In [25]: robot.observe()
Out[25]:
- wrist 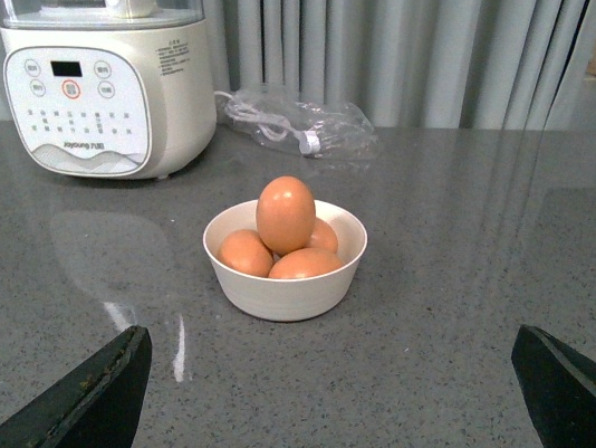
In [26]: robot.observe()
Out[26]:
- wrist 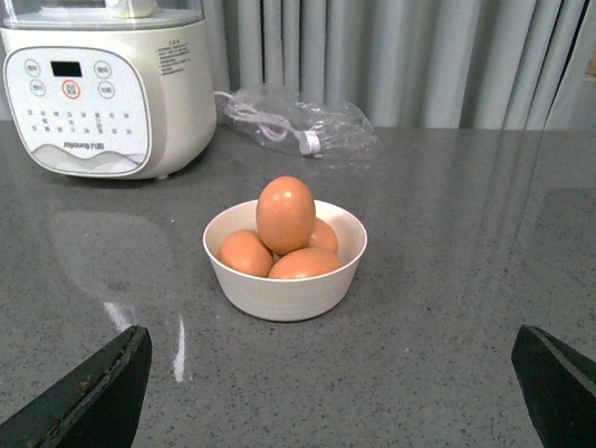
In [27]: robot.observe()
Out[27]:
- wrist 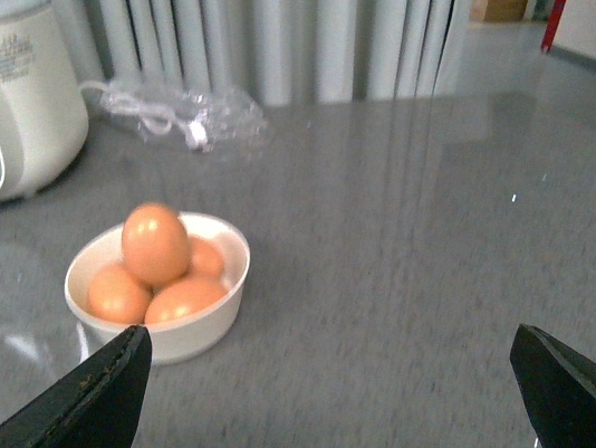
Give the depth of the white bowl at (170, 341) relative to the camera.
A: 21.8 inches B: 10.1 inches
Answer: B
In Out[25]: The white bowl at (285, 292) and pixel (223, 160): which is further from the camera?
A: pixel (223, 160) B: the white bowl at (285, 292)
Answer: A
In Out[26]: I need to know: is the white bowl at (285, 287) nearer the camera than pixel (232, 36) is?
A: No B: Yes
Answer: B
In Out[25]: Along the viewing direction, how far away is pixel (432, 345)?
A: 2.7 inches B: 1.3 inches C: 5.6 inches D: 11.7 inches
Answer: D
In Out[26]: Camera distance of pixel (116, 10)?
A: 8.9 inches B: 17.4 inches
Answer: B
